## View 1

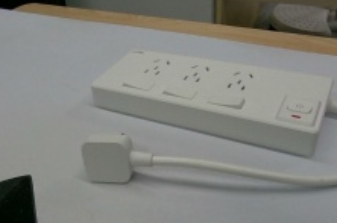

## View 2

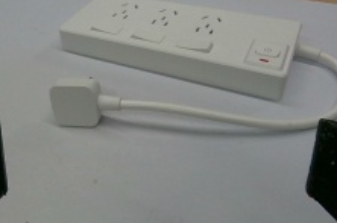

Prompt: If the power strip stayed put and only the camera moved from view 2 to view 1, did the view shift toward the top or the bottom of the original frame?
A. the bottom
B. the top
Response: B

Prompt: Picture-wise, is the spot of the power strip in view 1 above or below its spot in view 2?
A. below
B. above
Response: A

